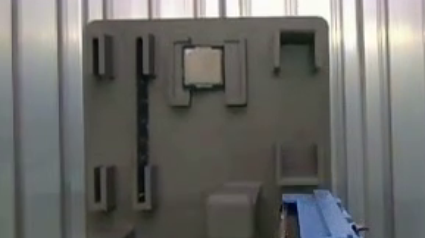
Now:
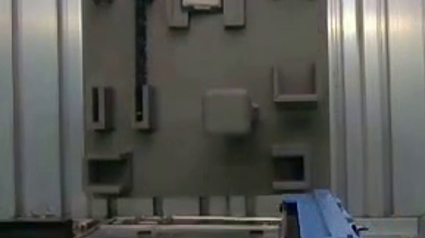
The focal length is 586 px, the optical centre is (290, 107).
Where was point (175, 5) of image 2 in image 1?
[177, 83]
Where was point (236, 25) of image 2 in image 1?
[237, 104]
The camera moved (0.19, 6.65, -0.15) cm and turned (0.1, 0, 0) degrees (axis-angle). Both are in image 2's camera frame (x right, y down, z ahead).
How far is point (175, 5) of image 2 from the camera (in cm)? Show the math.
In image 1: (177, 83)
Lens distortion: small
Corrected for the turn = (177, 83) rotated by (-0.1, 0, 0) degrees = (177, 84)
Disparity in y = 84 - 5 = 79 px
Pixels from centre = 84 - 107 = -23 px
Depth = (focal length * move down - pixels from centre * move ahead) / disparity = (586 * 6.65 - (-23) * (-0.15)) / 79 = (3896.9 - 3.45) / 79 = 3893.45 / 79 = 49.3 cm
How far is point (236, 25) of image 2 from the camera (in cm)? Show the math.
In image 1: (237, 104)
Lens distortion: small
Corrected for the turn = (237, 104) rotated by (-0.1, 0, 0) degrees = (237, 105)
Disparity in y = 105 - 25 = 80 px
Pixels from centre = 105 - 107 = -2 px
Depth = (focal length * move down - pixels from centre * move ahead) / disparity = (586 * 6.65 - (-2) * (-0.15)) / 80 = (3896.9 - 0.3) / 80 = 3896.6 / 80 = 48.7 cm
